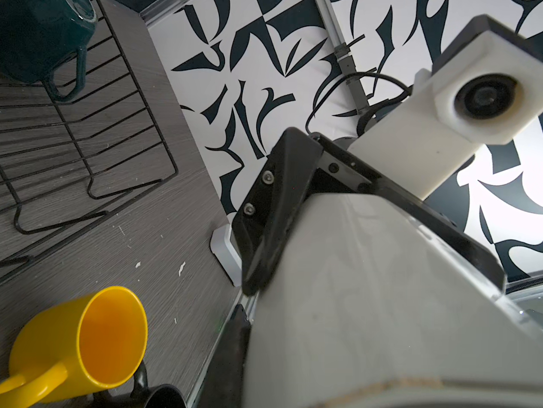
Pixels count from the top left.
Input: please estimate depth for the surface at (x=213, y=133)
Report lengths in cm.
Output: I'd say 84.0cm.
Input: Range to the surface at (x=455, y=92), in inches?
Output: Estimated at 4.9in.
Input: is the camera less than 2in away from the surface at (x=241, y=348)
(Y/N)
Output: N.
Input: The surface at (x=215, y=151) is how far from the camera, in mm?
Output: 855mm or so.
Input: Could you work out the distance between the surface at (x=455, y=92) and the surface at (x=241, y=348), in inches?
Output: I'd say 4.9in.
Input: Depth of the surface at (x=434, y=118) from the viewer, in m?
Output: Around 0.140m.
